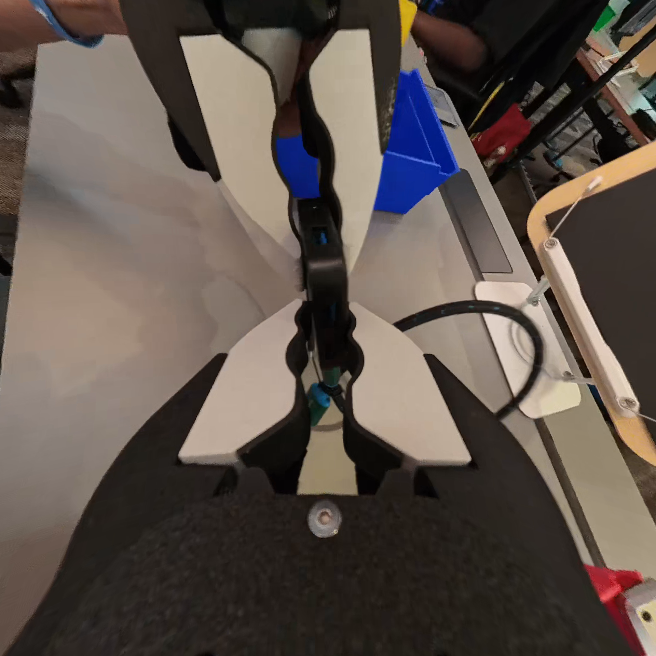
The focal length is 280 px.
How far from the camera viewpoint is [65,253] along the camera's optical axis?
9.96 inches

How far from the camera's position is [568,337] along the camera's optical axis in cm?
175.8

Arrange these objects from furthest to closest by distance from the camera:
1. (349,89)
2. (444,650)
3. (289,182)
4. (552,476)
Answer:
(552,476) → (289,182) → (349,89) → (444,650)

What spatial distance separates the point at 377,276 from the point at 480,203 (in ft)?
1.166

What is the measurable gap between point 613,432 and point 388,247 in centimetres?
194.4

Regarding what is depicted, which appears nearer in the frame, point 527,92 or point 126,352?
point 126,352

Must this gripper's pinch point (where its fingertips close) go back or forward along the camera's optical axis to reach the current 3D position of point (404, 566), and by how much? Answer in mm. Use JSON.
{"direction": "back", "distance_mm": 99}

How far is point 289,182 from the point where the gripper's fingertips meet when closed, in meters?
0.277

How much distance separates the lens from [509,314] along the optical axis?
219mm

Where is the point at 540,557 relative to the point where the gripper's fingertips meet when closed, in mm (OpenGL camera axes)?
(38, -51, 95)

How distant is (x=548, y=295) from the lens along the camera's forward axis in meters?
1.839

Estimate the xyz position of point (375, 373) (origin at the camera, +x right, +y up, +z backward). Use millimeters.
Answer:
(15, -14, -86)

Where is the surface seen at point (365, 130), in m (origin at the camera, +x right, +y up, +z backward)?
(0.015, 0.080, -0.112)

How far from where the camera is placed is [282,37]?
0.351ft

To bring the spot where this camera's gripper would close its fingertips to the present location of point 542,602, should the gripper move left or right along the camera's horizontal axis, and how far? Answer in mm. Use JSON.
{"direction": "right", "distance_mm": 32}

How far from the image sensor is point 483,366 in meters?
0.409

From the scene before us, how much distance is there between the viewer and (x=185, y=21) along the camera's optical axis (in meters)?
0.086

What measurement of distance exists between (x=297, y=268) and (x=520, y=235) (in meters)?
2.403

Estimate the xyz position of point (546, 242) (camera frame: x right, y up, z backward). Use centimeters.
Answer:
(26.6, 10.4, -33.6)

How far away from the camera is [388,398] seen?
78 millimetres

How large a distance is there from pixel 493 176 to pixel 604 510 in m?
0.979

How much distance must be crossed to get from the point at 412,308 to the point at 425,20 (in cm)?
109.8

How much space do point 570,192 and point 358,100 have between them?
15.05 inches

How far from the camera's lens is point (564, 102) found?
2.042 metres

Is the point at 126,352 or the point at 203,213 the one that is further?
the point at 203,213

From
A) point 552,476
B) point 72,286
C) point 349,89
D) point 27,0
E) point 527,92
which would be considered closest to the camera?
point 349,89

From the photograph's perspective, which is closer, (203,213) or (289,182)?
(203,213)
